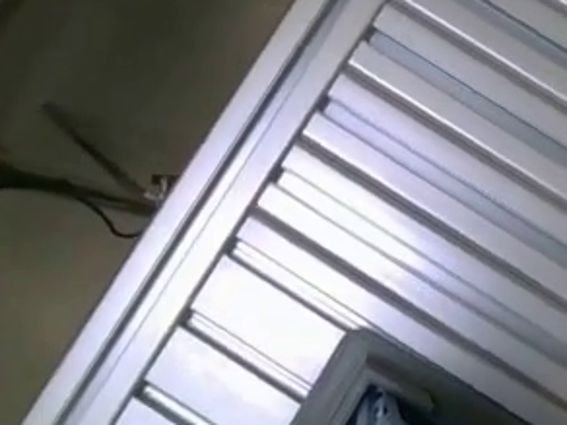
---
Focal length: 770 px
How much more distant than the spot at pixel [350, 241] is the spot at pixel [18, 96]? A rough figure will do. around 93 cm
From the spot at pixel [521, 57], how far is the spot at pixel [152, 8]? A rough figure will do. around 100 cm
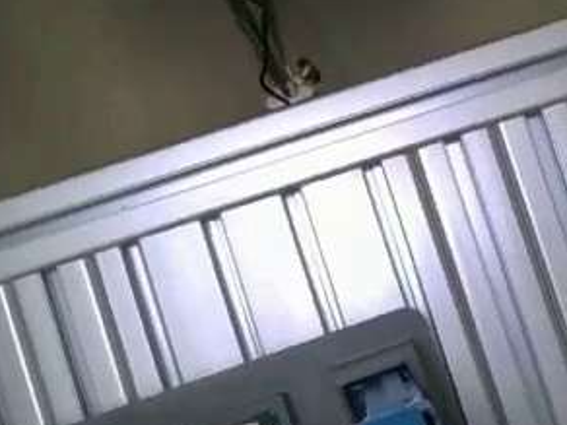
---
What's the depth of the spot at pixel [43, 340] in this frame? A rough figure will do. around 37 cm
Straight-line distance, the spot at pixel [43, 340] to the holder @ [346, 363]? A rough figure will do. around 14 cm
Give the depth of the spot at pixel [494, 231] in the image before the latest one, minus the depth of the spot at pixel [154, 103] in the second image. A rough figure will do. -90 cm
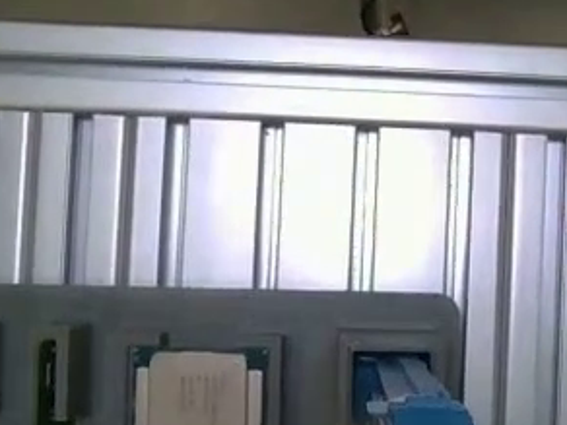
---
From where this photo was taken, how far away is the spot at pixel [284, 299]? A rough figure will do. around 31 cm
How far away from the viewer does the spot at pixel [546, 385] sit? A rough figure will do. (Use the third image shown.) around 30 cm
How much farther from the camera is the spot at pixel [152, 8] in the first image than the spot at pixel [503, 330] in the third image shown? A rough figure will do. 96 cm
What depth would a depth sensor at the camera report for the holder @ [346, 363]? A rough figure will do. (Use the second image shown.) around 33 cm
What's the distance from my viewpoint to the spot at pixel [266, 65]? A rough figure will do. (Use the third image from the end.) around 37 cm
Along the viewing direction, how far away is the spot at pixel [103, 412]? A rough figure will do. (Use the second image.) around 36 cm
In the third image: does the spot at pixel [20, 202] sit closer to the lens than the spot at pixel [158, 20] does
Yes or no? yes
